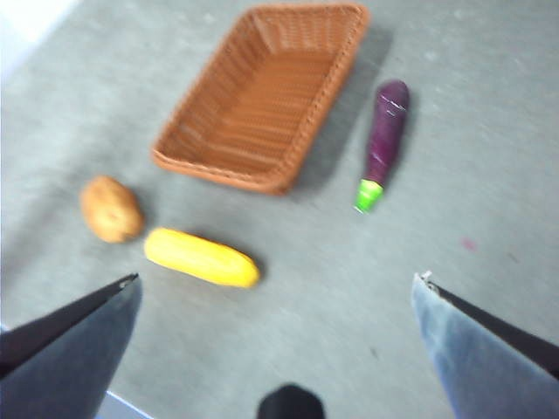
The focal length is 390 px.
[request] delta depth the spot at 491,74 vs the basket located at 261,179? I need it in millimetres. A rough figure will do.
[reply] It's 62 mm farther away.
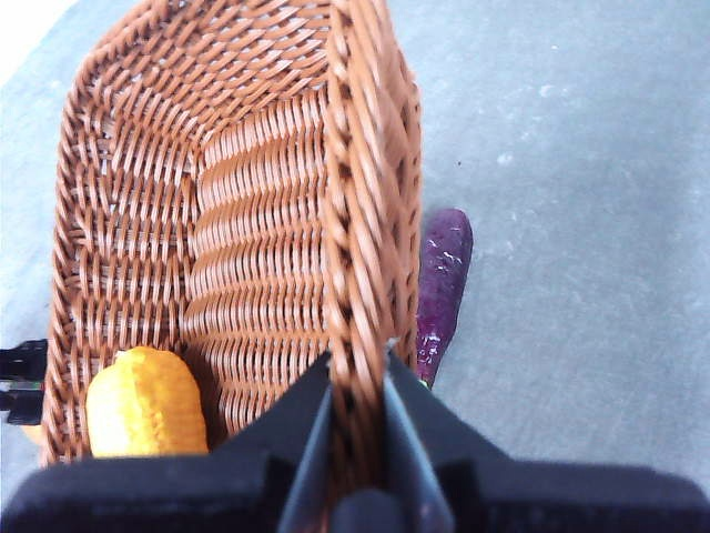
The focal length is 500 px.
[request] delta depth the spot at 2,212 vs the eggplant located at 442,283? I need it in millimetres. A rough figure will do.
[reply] It's 271 mm farther away.
